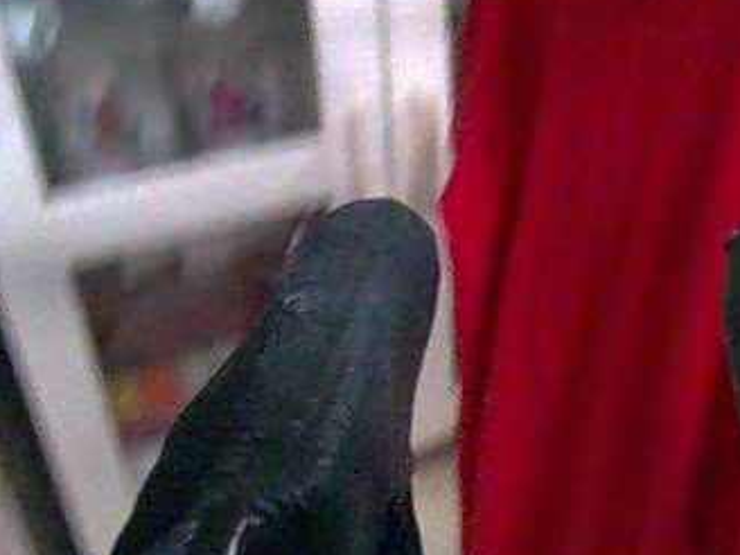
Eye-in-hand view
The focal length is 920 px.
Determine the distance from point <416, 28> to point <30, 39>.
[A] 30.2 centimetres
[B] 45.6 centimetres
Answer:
[A] 30.2 centimetres
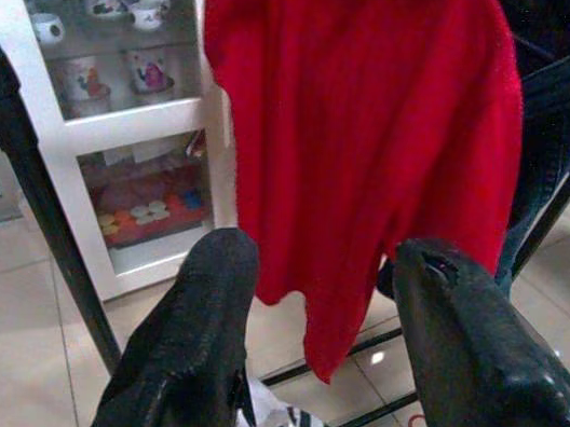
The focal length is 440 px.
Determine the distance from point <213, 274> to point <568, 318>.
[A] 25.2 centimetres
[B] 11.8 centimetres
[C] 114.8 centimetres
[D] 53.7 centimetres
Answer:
[C] 114.8 centimetres
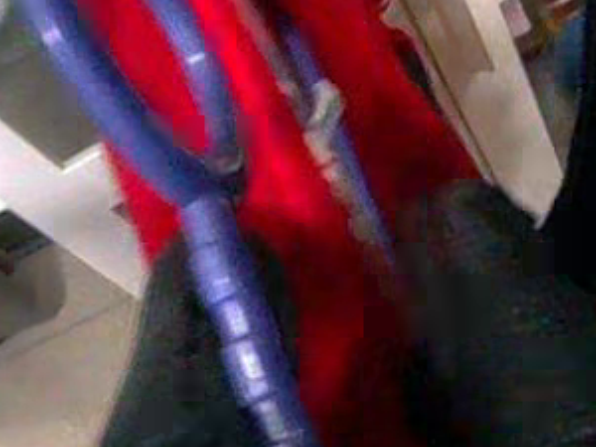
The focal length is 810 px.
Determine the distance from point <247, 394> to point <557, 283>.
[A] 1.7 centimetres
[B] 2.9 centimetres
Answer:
[B] 2.9 centimetres
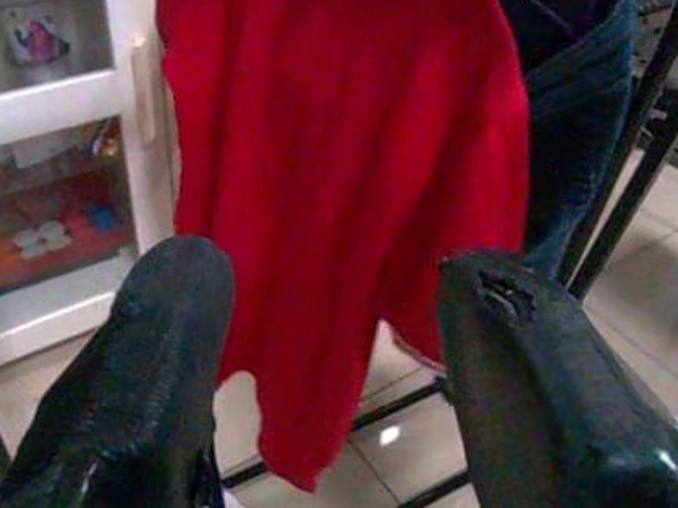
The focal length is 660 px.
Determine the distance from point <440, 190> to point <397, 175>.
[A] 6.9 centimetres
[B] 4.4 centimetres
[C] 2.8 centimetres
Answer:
[C] 2.8 centimetres
